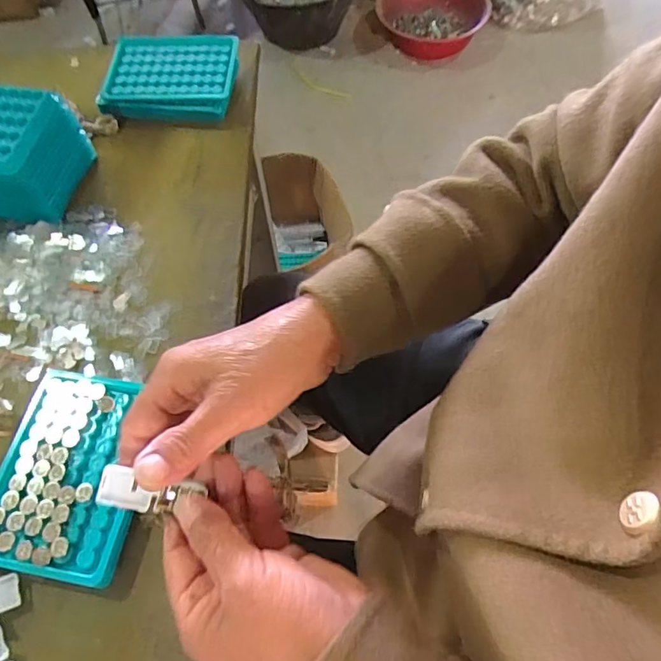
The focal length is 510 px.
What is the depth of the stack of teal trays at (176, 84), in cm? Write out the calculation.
Edges: (105, 75), (235, 83)
True size ≈ 13.5 cm
Size in the image = sqrt((235 - 105)^2 + (83 - 75)^2) = 130 px
Distance = focal length * true size / size in the image = 510 * 13.5 / 130 = 53.0 cm
